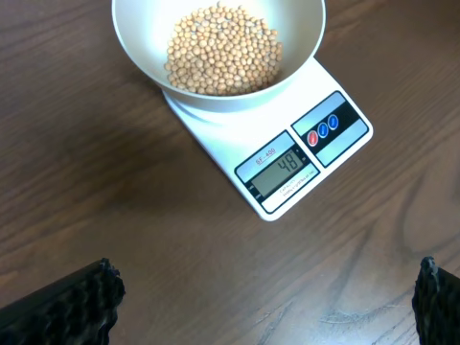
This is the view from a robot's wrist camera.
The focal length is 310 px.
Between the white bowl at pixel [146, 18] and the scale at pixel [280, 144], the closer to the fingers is the scale.
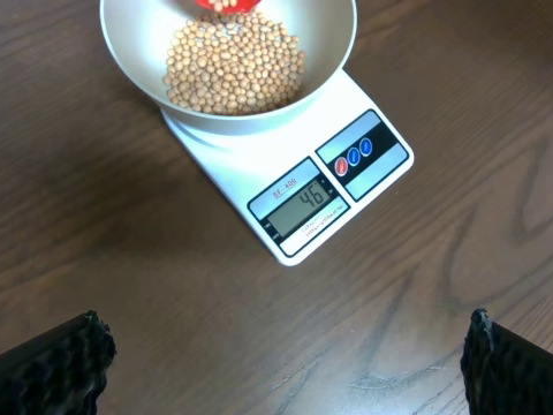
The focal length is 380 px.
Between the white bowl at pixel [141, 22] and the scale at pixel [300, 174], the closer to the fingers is the scale.
